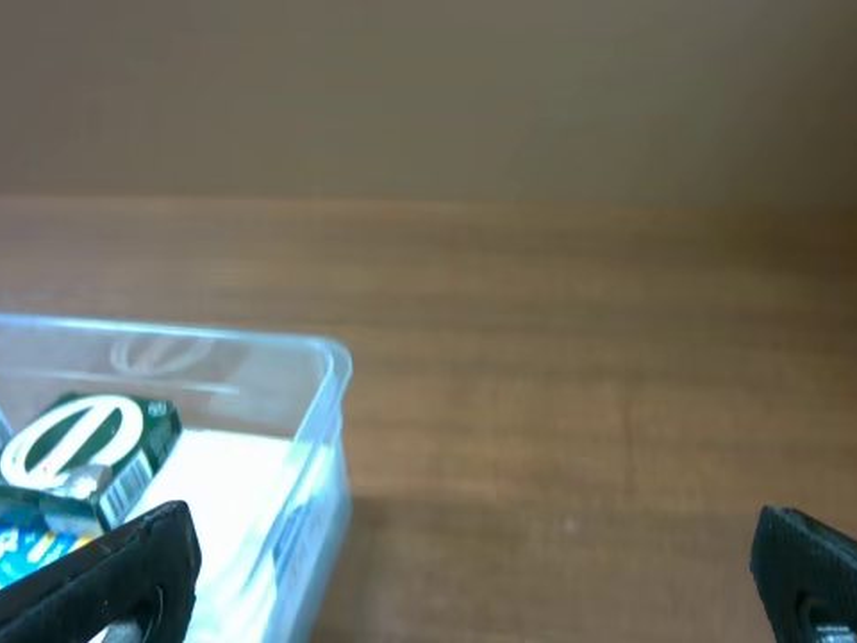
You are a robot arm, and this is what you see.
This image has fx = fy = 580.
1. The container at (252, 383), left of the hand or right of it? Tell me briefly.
Left, no doubt.
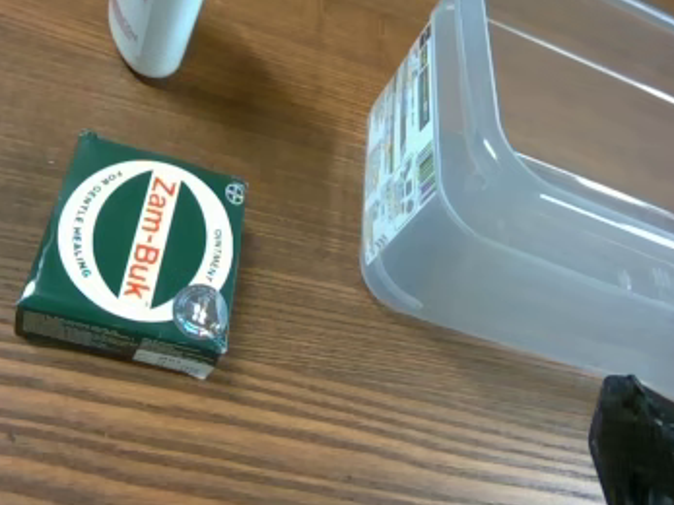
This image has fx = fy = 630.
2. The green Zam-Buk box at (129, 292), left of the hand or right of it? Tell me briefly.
Left, no doubt.
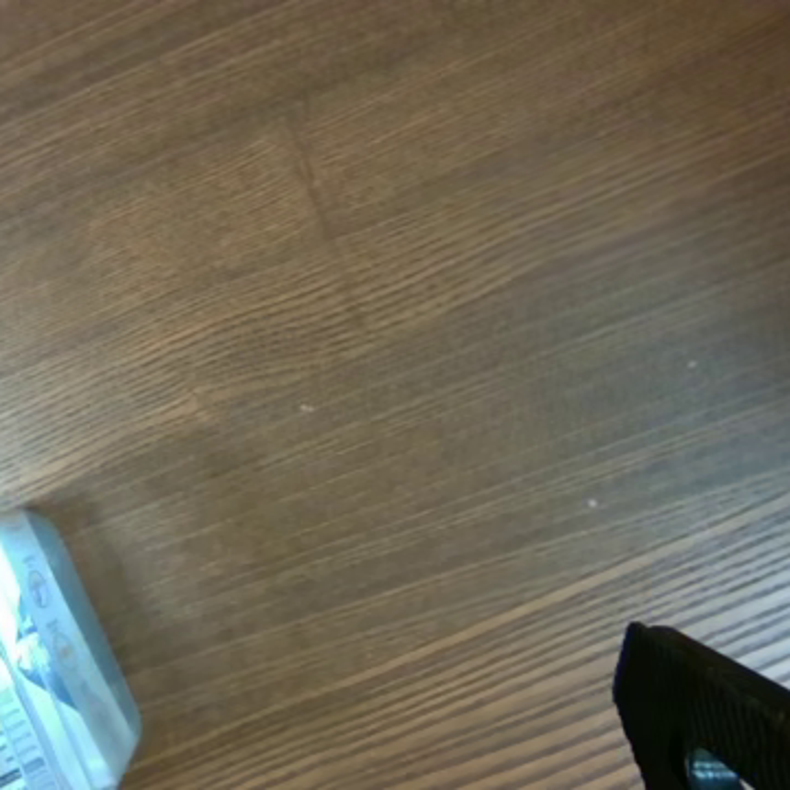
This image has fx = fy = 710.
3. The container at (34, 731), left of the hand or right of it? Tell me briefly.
Left, no doubt.
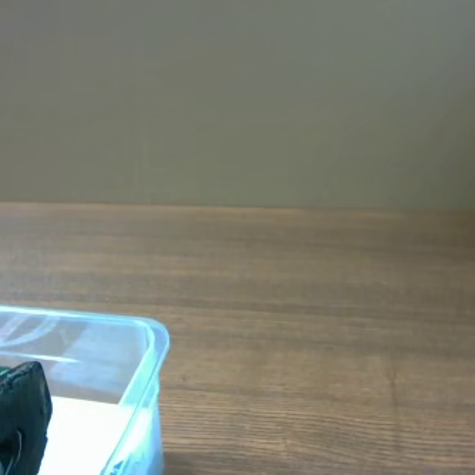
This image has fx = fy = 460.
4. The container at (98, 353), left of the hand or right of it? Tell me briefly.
Left, no doubt.
